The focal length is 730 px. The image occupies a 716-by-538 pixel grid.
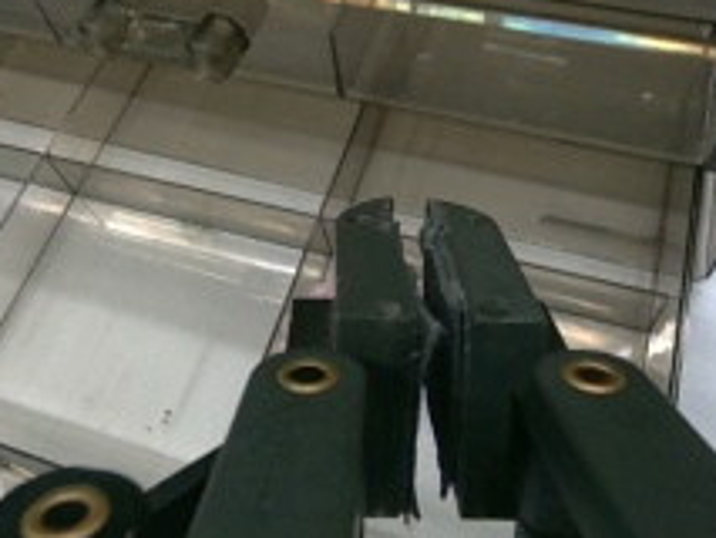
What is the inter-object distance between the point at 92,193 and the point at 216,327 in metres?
0.055

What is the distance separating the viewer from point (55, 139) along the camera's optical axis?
203mm

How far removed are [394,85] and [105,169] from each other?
9.3cm

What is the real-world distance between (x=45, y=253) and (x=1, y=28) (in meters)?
0.056

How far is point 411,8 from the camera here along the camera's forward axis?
12.3 centimetres

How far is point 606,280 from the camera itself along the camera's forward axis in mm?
165

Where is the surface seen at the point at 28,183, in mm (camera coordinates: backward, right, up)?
(-197, -90, 24)

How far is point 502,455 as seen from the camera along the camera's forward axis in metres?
0.076

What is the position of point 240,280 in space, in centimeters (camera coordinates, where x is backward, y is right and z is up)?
(-17.6, -2.8, -0.3)

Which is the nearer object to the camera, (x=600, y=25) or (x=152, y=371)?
(x=600, y=25)

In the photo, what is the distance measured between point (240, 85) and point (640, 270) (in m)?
0.117

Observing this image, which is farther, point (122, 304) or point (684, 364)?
point (122, 304)

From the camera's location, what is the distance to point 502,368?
0.074m

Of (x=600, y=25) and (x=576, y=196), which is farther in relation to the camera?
(x=576, y=196)

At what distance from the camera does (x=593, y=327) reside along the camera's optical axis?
16.0 centimetres

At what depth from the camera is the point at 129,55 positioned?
14.8cm

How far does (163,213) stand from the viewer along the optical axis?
0.614ft

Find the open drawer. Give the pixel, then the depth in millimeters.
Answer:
[58,270], 182 millimeters
